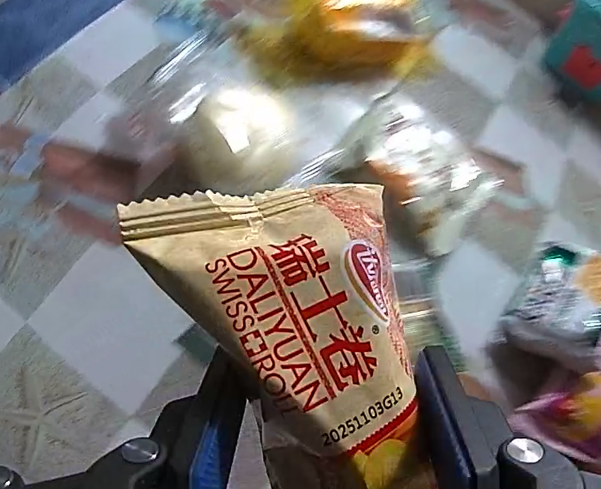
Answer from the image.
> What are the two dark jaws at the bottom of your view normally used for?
Gripping and holding objects
> depth from camera for the tan Swiss roll packet at pixel <319, 347>
Measure in inches.
The camera is 3.6 inches from the tan Swiss roll packet at pixel <319, 347>.
> distance camera the spot at pixel <82, 378>
Measure in inches.
Roughly 7.9 inches.
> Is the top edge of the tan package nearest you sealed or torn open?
Its top edge is sealed.
> How far back from the lens is the spot at pixel <102, 215>? Measure in inches.
9.1 inches.
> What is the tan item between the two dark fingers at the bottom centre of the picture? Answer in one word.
Packet
